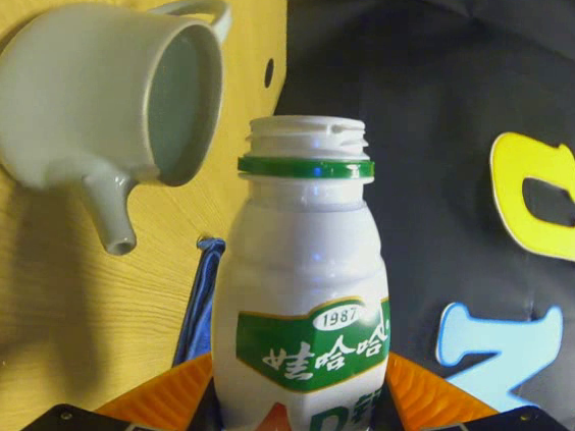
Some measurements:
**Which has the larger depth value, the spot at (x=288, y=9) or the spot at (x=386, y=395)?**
spot at (x=288, y=9)

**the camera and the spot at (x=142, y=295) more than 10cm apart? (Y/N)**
Y

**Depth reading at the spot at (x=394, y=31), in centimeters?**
54.3

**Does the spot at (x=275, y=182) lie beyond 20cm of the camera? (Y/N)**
N

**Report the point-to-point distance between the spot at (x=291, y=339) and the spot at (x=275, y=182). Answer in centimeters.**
4.4

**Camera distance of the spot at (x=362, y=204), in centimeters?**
8.7

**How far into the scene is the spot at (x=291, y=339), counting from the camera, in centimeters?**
7.3

